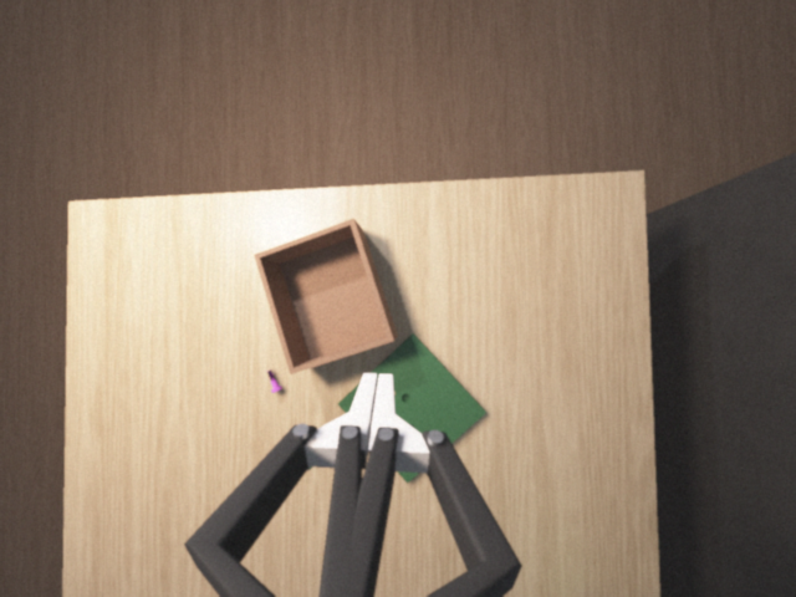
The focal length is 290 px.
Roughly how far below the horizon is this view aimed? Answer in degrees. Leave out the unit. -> 84
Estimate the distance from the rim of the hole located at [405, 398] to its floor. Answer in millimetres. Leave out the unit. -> 7
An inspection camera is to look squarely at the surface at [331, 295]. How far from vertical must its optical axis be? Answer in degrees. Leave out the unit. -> 0
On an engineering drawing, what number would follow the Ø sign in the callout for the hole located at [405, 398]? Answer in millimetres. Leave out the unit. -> 13
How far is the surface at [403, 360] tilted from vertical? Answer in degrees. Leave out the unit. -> 90
